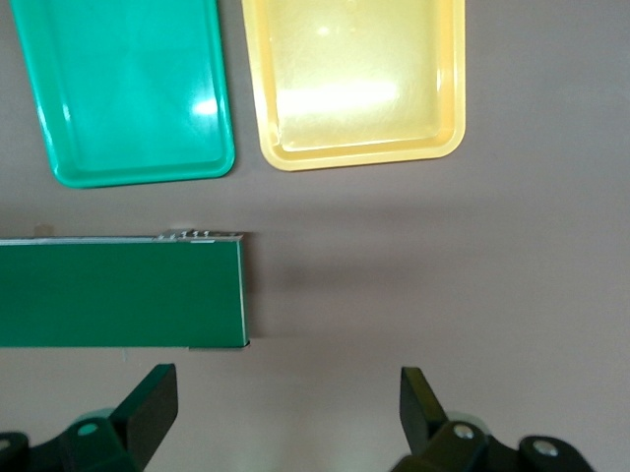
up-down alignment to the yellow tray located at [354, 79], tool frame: up: 22.8 cm
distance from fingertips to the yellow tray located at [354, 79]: 43.4 cm
